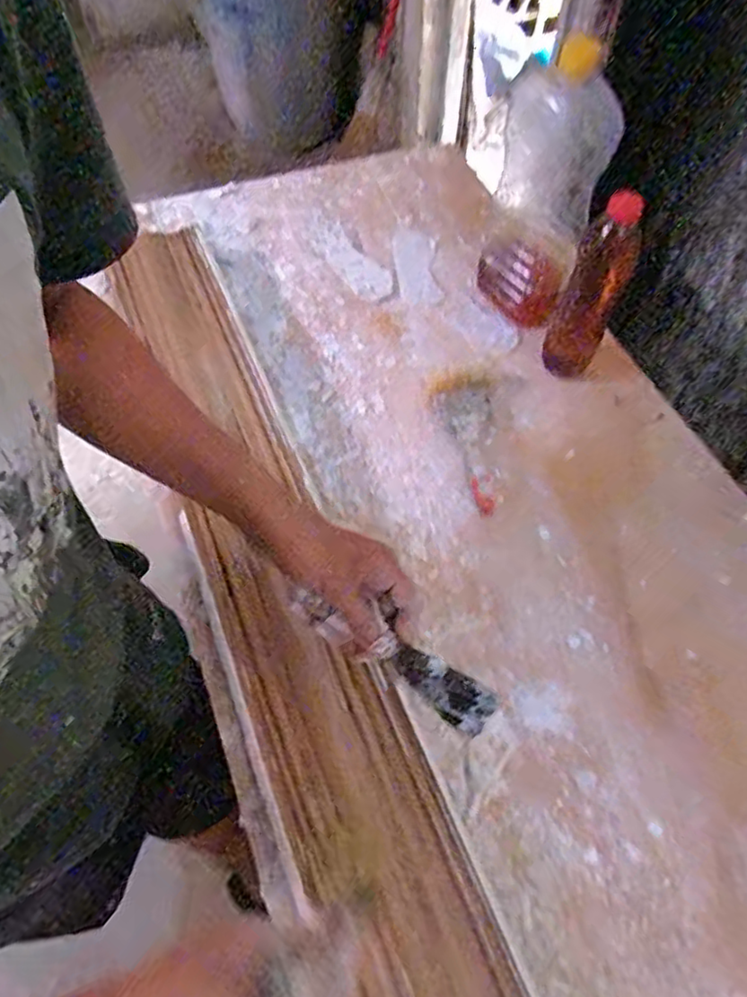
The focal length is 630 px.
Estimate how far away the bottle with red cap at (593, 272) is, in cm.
70.6
